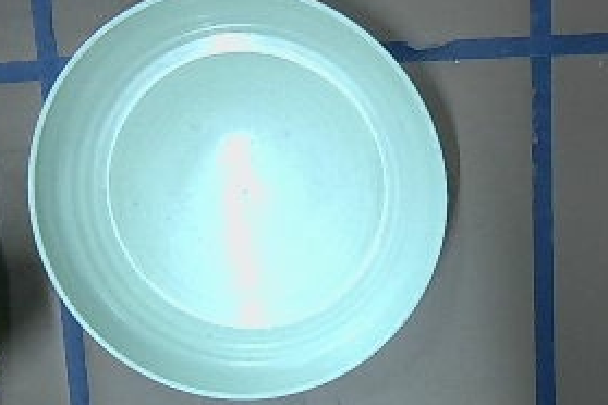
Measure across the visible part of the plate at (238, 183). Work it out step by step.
Physical size ~ 19.6 cm
Edges: (29, 190), (445, 190)
Size in pixels = 445 - 29 = 416 px
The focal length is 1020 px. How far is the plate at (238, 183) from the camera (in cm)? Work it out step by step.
Depth = focal length * physical size / size in pixels = 1020 * 19.6 / 416 = 48.1 cm
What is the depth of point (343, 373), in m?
0.492
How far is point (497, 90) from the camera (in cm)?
49.0
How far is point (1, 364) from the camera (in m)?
0.522
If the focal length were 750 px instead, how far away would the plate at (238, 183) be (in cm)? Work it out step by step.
Depth = focal length * physical size / size in pixels = 750 * 19.6 / 416 = 35.3 cm
